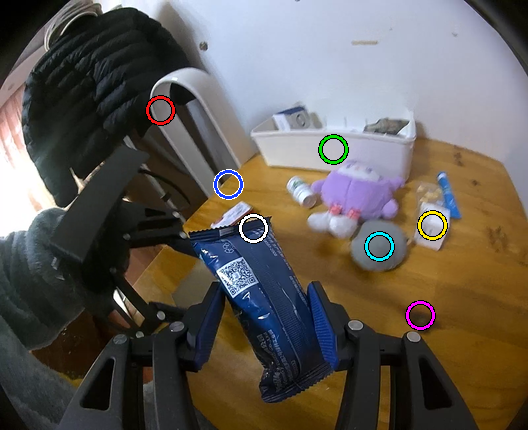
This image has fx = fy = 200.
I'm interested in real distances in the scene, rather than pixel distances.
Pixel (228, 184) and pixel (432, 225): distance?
About 15.6 inches.
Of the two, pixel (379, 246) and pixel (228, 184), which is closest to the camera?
Pixel (379, 246).
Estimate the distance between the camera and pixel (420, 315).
About 5.9 inches.
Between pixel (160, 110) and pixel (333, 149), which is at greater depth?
Pixel (160, 110).
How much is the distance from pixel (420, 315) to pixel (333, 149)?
About 11.3 inches.
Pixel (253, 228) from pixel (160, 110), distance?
About 21.6 inches.
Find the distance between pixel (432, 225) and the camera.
About 7.1 inches.
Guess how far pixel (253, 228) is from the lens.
About 4.8 inches.
